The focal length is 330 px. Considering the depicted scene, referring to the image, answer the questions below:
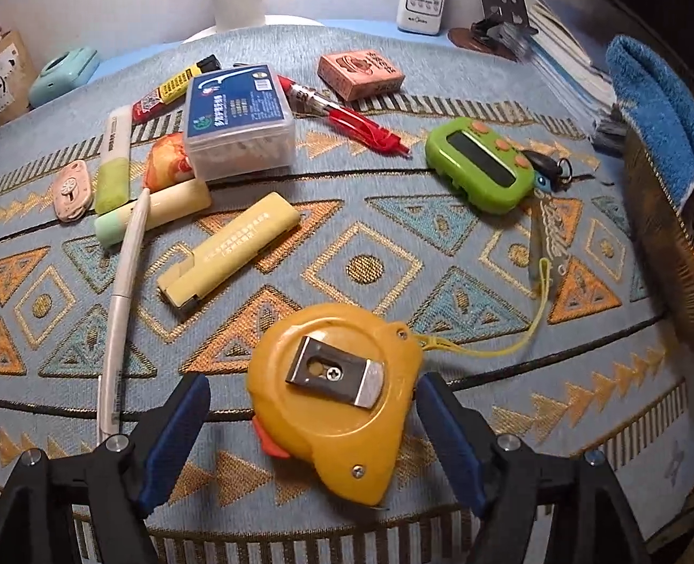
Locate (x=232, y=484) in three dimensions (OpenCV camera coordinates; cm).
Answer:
(-4.9, 9.1, 12.0)

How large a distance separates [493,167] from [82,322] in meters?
0.261

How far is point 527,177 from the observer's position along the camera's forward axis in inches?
7.29

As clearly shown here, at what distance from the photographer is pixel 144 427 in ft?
0.242

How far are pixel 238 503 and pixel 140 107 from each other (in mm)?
276

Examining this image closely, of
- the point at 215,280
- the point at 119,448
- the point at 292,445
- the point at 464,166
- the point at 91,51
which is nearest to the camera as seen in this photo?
the point at 119,448

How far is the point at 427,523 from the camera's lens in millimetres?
120

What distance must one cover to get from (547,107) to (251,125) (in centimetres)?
30.5

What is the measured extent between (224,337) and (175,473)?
79mm

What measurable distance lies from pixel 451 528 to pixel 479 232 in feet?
0.534

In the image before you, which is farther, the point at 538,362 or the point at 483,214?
the point at 483,214

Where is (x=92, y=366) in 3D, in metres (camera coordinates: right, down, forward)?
(-0.132, 0.044, 0.131)

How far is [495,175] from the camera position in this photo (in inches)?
7.10

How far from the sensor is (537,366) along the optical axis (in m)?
0.156

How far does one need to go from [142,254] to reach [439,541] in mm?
218

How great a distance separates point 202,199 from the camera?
6.46 inches

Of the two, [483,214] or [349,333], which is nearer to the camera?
[349,333]

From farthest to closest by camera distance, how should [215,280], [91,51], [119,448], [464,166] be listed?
[91,51], [464,166], [215,280], [119,448]

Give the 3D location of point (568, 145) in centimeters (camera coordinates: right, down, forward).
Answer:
(21.2, -12.7, 23.9)

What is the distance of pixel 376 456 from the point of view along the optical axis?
0.342 feet

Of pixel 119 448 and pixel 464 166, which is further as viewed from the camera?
pixel 464 166

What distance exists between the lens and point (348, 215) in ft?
0.594

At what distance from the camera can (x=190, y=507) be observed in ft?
0.367
